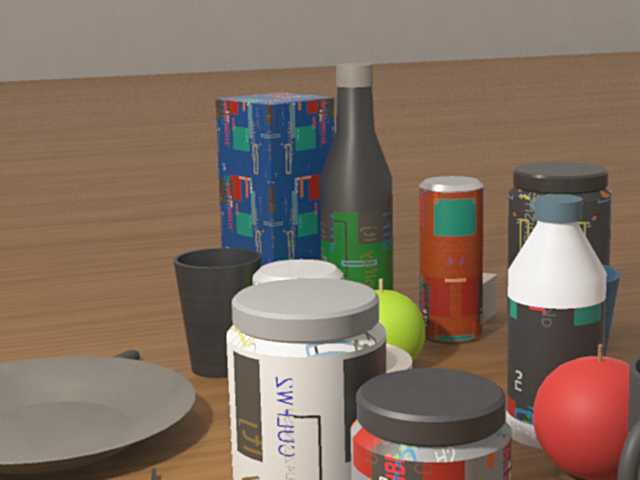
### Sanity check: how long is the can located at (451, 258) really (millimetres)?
139 millimetres

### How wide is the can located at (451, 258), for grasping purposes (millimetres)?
52 millimetres

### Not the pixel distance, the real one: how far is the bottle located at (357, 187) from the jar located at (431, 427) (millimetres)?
435 millimetres

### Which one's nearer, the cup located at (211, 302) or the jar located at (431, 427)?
the jar

